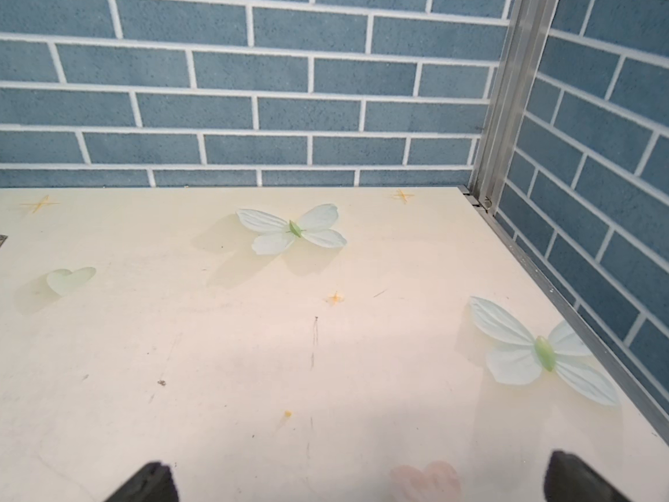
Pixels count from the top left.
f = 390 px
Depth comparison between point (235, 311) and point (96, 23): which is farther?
point (96, 23)
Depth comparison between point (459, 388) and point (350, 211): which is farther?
point (350, 211)
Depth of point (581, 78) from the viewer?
approximately 37.1 cm
